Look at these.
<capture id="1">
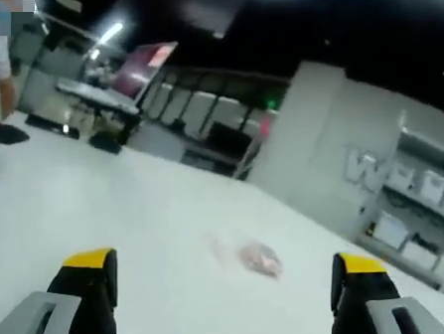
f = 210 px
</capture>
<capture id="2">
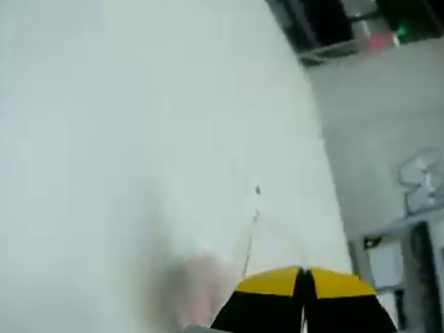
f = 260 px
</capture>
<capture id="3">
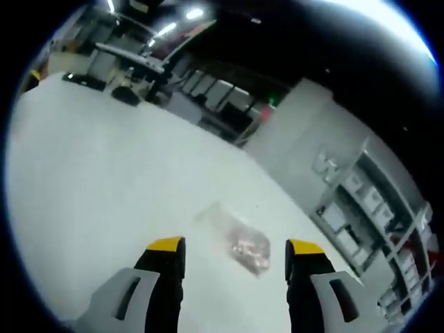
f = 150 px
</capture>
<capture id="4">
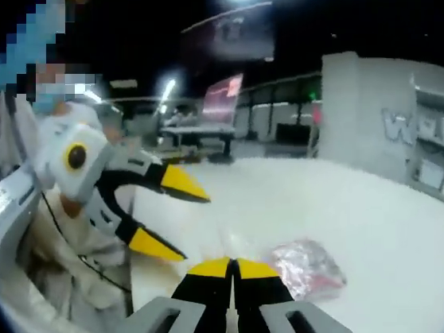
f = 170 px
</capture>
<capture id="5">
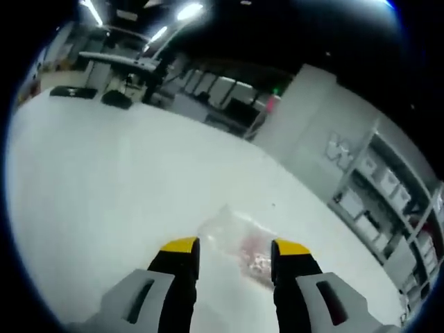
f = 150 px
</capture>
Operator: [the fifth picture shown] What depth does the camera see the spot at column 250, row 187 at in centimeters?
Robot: 32
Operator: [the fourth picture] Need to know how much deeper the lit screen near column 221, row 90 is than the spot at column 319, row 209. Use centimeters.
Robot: 50
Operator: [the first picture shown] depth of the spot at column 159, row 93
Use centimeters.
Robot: 520
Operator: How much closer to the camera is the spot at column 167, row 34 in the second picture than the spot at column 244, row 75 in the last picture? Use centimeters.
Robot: 310
